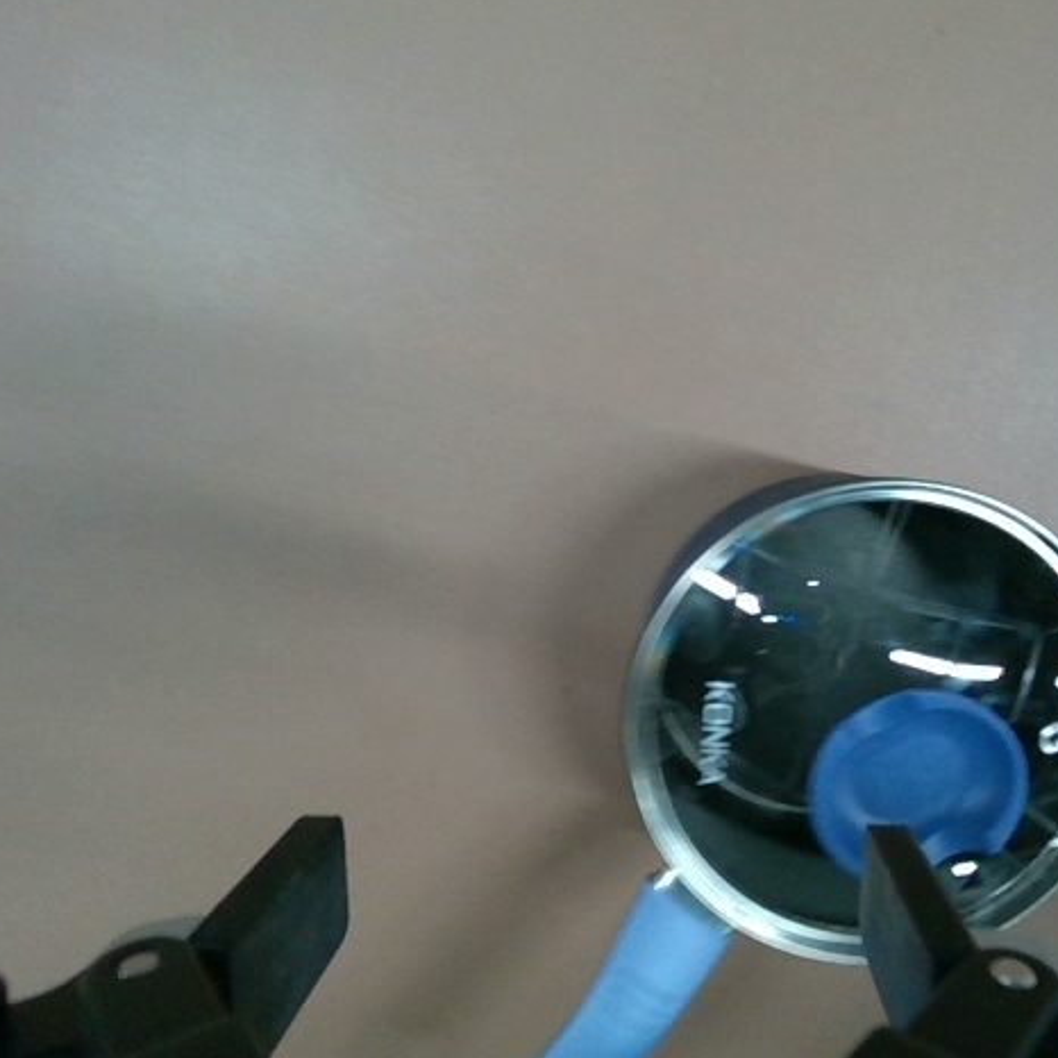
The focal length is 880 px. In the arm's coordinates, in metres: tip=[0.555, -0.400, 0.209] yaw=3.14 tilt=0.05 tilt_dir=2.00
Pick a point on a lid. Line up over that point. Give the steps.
Lid: at (872, 650)
Spot straight below the gripper: (627, 621)
Gap right in the picture ≈ 0.089 m
Gap up in the picture ≈ 0.002 m
Picture right, in the arm's axes = (cos(yaw), sin(yaw)) = (cos(3.14), sin(3.14)) = (-1.000, 0.002)
Picture up, in the arm's axes = (-sin(yaw), cos(yaw)) = (-0.002, -1.000)
Move = gap right × picture right + gap up × picture up = 0.089 × (-1.000, 0.002) + 0.002 × (-0.002, -1.000) = (-0.089, -0.002) m
Target = tip + move = (0.555, -0.400) + (-0.089, -0.002) = (0.466, -0.402) m
Distance to move = √((-0.089)² + (-0.002)²) = 0.089 m
Lined up already (within 0.02 m)? 0.089 ≥ 0.02, so no
